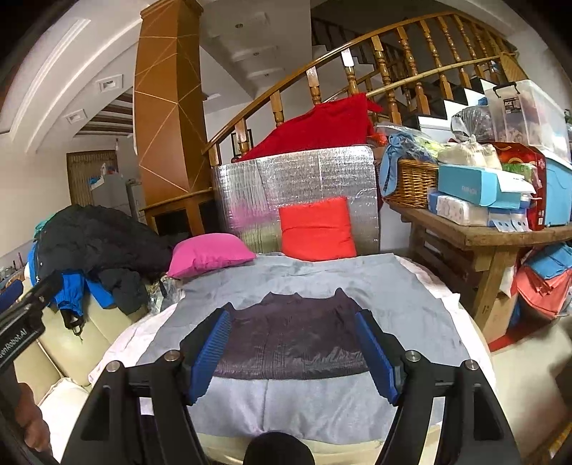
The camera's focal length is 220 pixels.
Camera distance of point (x=311, y=375), in m? Answer in a sentence.
The depth is 0.439 m.

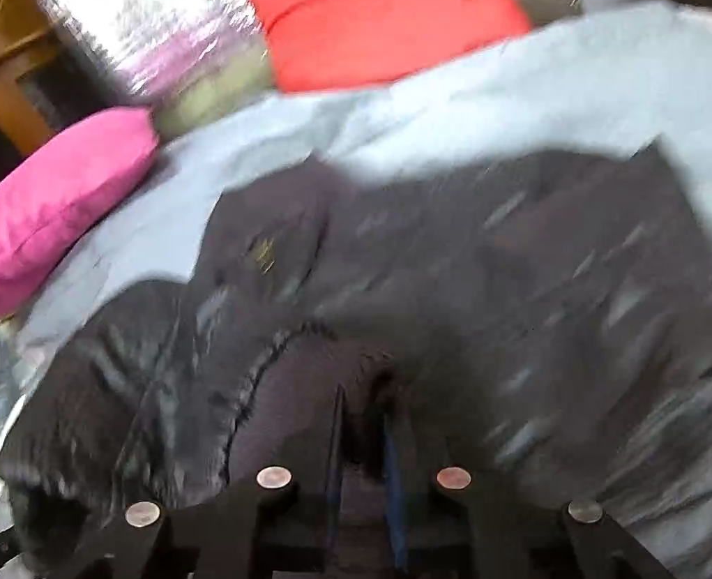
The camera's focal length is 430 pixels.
Camera distance of point (x=622, y=249), in m? Answer in a sentence.
The depth is 0.158 m.

